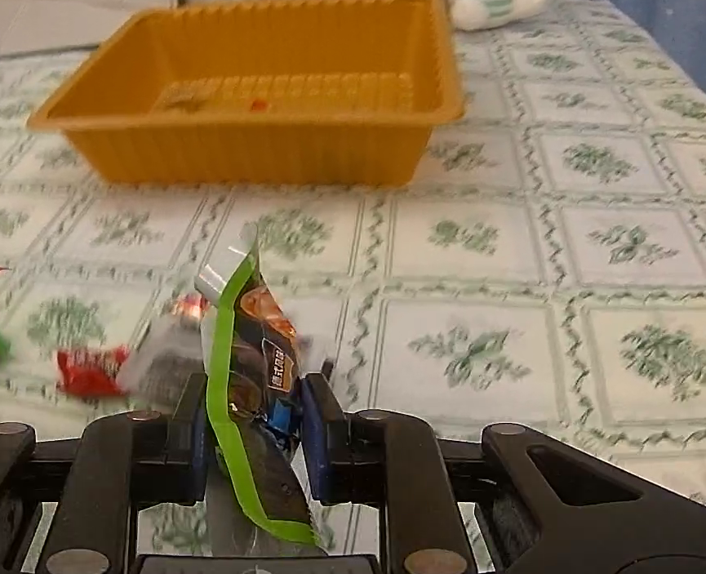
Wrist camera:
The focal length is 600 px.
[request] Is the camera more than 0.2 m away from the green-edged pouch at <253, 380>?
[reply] No
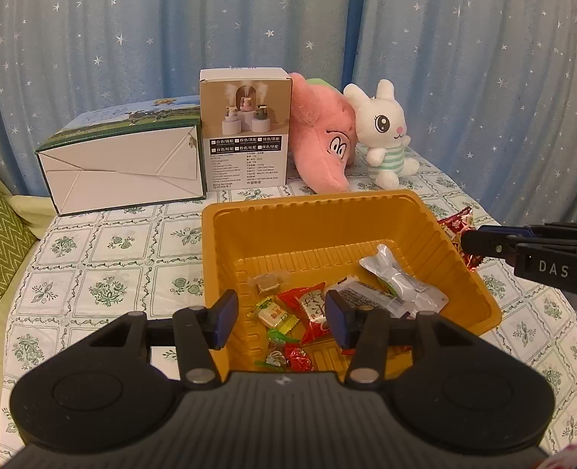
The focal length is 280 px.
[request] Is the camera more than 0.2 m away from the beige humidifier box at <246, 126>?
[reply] Yes
